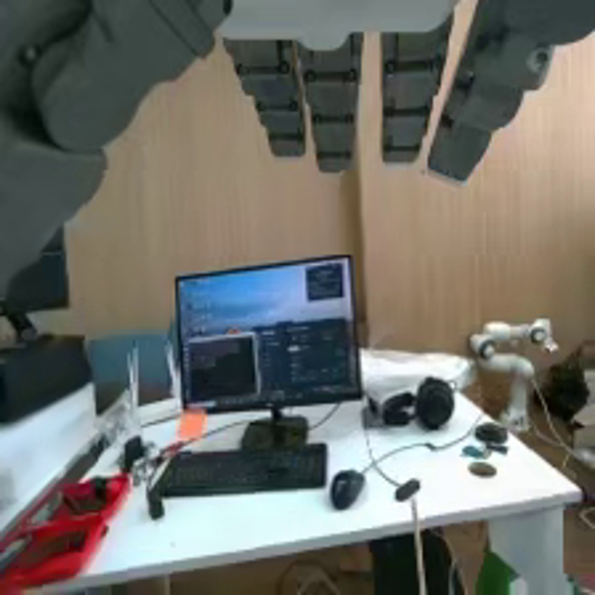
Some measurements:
> In this picture, how far from the camera is pixel column 232, row 251?
1. 4.10 m
2. 6.27 m
3. 2.68 m
4. 9.59 m
3. 2.68 m
> What's the z-distance of pixel column 256, row 545 from the camera?
1. 0.71 m
2. 1.42 m
1. 0.71 m
> What is the distance between the camera and the monitor near column 269, row 333?
1. 1.91 m
2. 0.35 m
3. 0.62 m
4. 1.09 m
4. 1.09 m
> I need the actual distance from the monitor near column 269, row 333 to pixel column 418, row 251, not the on-screen one.
1. 1.85 m
2. 0.43 m
3. 0.89 m
1. 1.85 m
> Say how far pixel column 86, row 288 is from pixel column 391, row 359.
1. 3.53 m
2. 2.43 m
2. 2.43 m
> How far off is pixel column 543, row 285 from pixel column 232, row 251?
1. 2.34 m
2. 3.42 m
3. 7.34 m
4. 5.01 m
1. 2.34 m
> Pixel column 391, row 359 — depth?
1. 0.65 m
2. 3.98 m
3. 2.18 m
4. 1.19 m
4. 1.19 m
